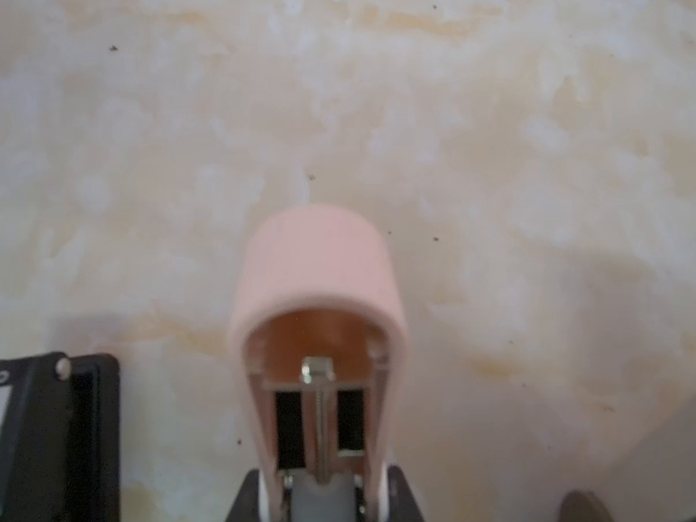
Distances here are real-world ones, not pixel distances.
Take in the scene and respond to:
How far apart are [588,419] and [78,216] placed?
0.19m

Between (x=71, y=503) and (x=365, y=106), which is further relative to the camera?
(x=365, y=106)

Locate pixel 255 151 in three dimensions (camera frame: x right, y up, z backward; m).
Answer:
(-0.037, 0.040, -0.150)

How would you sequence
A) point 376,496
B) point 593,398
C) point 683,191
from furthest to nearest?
point 683,191
point 593,398
point 376,496

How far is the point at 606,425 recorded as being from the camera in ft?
0.41

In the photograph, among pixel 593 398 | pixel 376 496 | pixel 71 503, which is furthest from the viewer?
pixel 593 398

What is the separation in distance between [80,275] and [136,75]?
8.4cm

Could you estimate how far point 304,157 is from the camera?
0.15 meters

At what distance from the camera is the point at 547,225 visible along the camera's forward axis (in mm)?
143

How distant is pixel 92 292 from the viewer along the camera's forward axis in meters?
0.13

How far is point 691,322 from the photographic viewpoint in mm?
133

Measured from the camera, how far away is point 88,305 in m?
0.13

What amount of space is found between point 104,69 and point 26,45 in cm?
4.1

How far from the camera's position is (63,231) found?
14.0cm

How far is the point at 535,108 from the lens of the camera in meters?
0.16

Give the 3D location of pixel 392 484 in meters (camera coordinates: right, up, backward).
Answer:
(0.009, -0.043, -0.079)

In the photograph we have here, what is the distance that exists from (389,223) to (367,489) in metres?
0.09

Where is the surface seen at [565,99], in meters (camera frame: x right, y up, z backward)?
(0.083, 0.058, -0.158)

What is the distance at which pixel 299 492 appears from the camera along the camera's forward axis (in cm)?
7.7

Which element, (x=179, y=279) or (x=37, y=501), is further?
(x=179, y=279)

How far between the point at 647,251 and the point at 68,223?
0.687ft
